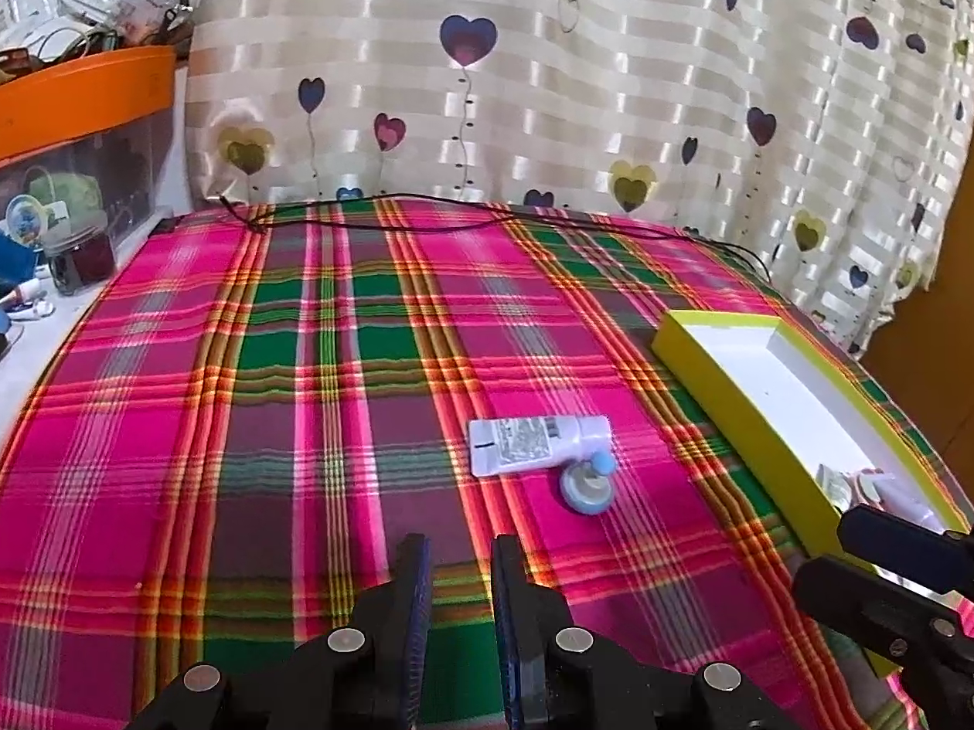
Q1. If you measured straight from the small white tube at pixel (522, 442) to the plaid cloth at pixel (222, 460) with a ruler, what would you get?
1) 0.230 m
2) 0.358 m
3) 0.095 m
4) 0.148 m
A1. 4

Q2. Measure longest side of the small white tube at pixel (522, 442).
1) 0.070 m
2) 0.037 m
A2. 1

Q3. Give the depth of the plaid cloth relative to the camera.
1) 0.212 m
2) 0.054 m
3) 0.027 m
4) 0.107 m
A3. 1

